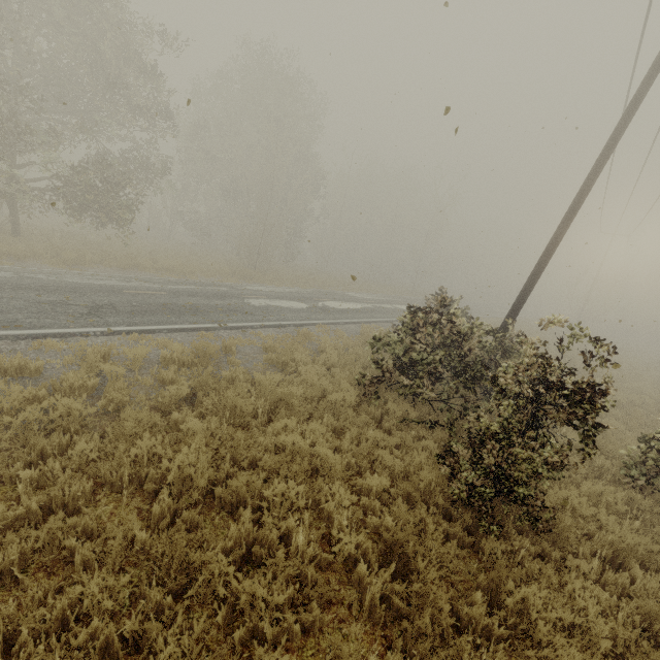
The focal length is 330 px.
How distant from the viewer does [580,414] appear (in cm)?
389

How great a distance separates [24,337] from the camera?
730cm

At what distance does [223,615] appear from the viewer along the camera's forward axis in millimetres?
3152

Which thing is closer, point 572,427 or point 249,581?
point 249,581

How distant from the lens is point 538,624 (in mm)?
3414

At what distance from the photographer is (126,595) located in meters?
3.25

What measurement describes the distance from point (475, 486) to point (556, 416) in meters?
1.51

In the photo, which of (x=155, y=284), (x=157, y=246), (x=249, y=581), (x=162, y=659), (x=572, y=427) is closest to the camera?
(x=162, y=659)

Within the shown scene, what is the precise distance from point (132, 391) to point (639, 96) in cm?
1285

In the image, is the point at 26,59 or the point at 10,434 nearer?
the point at 10,434

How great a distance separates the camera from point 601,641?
334 centimetres

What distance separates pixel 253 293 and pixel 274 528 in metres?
14.2

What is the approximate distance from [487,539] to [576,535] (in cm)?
189

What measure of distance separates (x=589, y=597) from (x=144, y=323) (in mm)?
10827

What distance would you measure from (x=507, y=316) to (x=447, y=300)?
3.18m

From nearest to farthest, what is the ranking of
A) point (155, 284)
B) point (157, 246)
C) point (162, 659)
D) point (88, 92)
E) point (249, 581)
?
point (162, 659) < point (249, 581) < point (155, 284) < point (88, 92) < point (157, 246)

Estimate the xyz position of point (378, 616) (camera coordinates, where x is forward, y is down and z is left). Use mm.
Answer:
(3486, 3023, -518)

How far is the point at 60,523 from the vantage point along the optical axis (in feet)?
11.2

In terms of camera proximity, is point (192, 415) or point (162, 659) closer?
point (162, 659)

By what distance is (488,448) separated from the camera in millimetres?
4426
